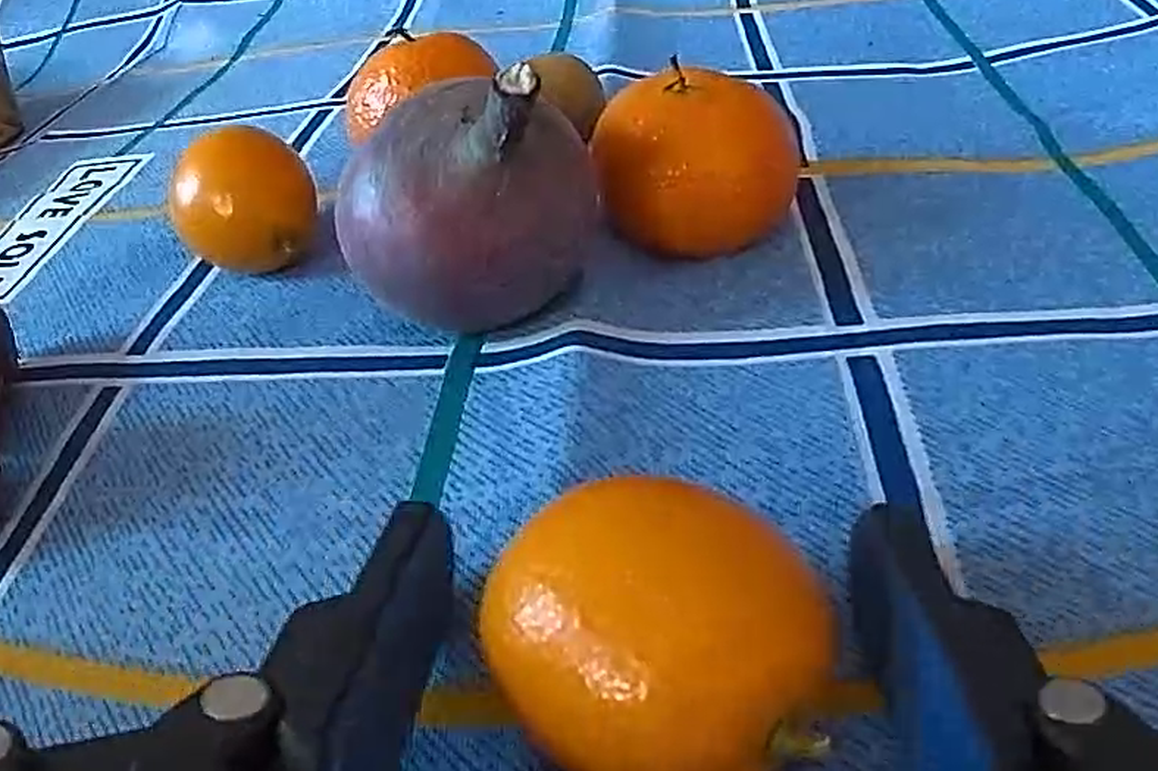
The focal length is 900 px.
Suppose the frame were flipped horizontally; would the purple fruit at <468, 210> then be rightward of the orange at <654, 635>?
(a) yes
(b) no
(a)
If you cut the photo vertically between the orange at <654, 635> and the purple fruit at <468, 210>, would the purple fruit at <468, 210> be on the right-hand piece?
(a) no
(b) yes
(a)
With y measured downward from the top of the image, whose center has the lower y number, the orange at <654, 635> or the purple fruit at <468, 210>?
(a) the purple fruit
(b) the orange
(a)
Ranked by vertical place in the image, with rank 1 nearest the top edge, which of the orange at <654, 635> or the purple fruit at <468, 210> has the lower-numbered rank?
(a) the purple fruit
(b) the orange
(a)
